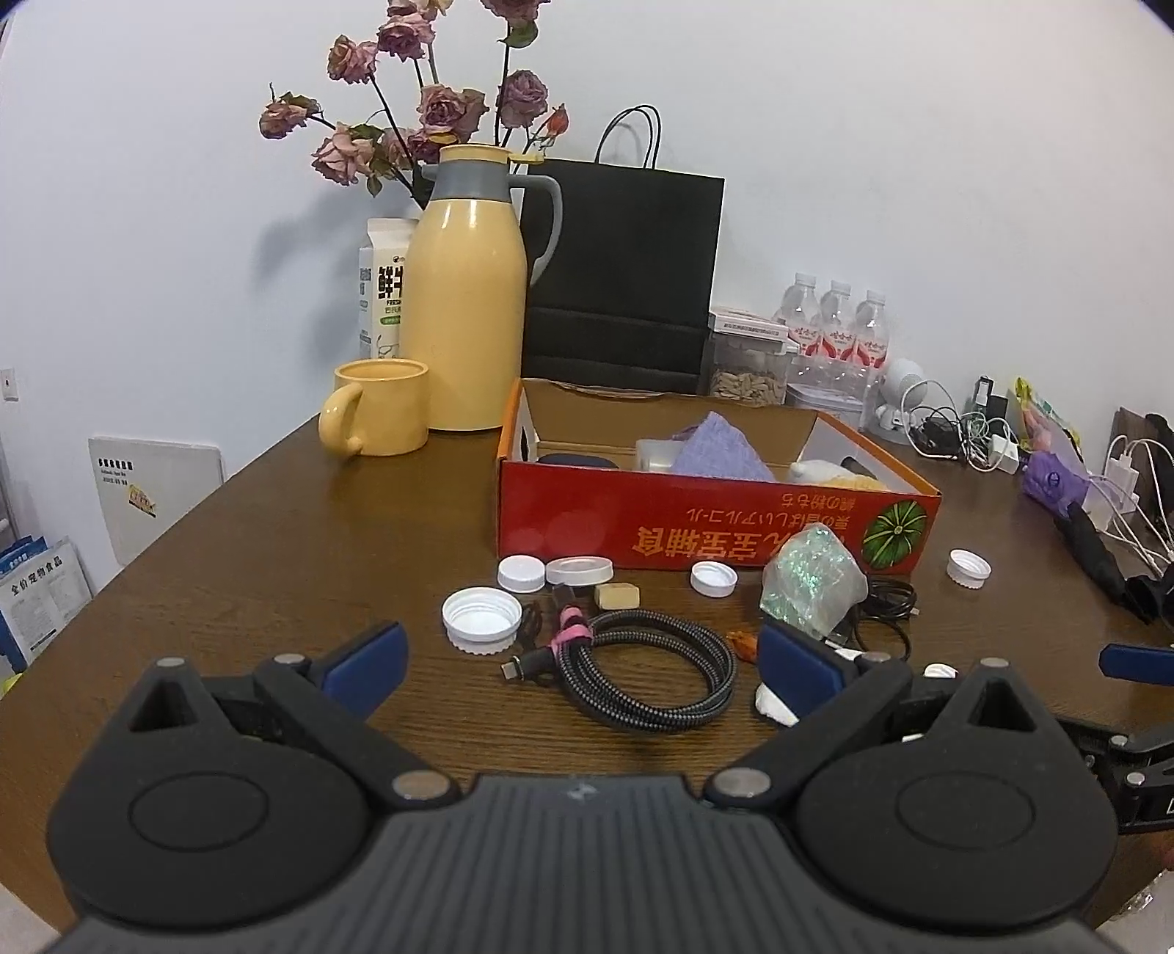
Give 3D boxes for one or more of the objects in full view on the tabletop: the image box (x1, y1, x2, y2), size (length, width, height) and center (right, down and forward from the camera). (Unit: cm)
black braided cable: [555, 609, 737, 732]; [8.7, 8.1, 2.0]; [3.3, 9.4, 25.9] cm

